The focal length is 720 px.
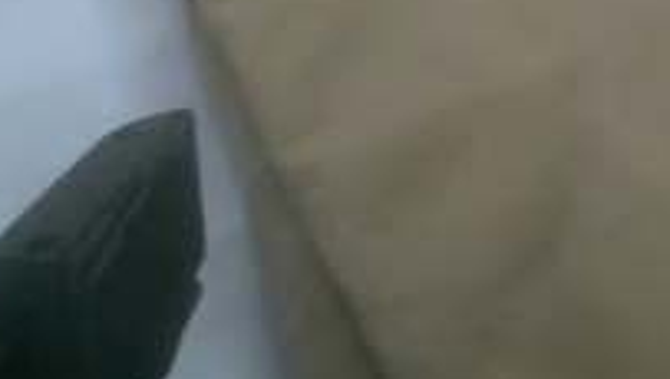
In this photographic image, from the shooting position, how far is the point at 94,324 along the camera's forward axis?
0.068 metres

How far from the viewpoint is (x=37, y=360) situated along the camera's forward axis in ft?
0.221

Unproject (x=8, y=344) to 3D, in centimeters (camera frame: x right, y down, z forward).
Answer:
(-2.9, 1.3, 6.7)

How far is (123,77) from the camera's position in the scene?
14.2 centimetres

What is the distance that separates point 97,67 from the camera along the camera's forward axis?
0.465ft

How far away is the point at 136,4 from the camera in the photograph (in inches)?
5.81

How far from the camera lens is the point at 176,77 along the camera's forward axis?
14.4 cm

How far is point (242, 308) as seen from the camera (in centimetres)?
12.6

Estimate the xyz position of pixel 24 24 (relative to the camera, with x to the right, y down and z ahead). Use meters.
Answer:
(-0.061, -0.033, 0.142)

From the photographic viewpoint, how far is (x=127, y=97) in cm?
14.1

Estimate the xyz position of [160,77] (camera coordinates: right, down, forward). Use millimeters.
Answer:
(-35, -23, 144)

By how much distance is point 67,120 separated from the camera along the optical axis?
137 mm
